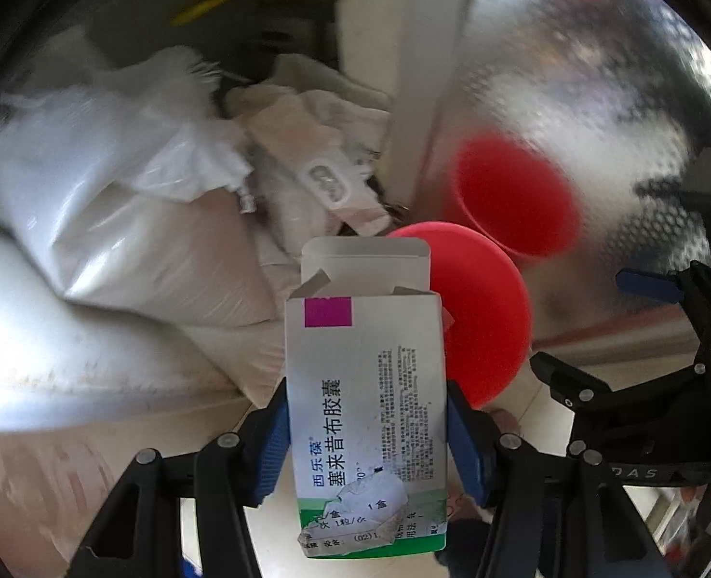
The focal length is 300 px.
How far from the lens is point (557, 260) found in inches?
10.61

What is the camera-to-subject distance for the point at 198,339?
0.380 meters

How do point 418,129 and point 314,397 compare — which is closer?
point 314,397

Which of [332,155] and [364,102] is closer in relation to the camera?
[364,102]

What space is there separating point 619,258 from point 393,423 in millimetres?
263

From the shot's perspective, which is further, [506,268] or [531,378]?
[531,378]

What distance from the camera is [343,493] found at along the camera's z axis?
8.2 centimetres

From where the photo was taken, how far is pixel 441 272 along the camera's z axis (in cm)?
42.9

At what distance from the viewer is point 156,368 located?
0.790ft

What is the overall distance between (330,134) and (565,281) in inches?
12.37

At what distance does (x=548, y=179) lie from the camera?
7.92 inches

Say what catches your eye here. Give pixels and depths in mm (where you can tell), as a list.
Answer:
- red bin [483,314]: 387 mm
- small white medicine box [368,415]: 91 mm
- shiny metal panel [604,101]

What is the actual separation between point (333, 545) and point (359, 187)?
36.0 centimetres

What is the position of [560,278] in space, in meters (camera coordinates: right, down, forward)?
(0.239, -0.016, 0.285)

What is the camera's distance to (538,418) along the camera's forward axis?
0.488 meters

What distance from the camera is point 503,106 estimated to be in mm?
175

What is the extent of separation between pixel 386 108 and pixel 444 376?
256 millimetres

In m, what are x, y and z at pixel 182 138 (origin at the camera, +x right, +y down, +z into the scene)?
(-0.116, -0.102, 0.154)
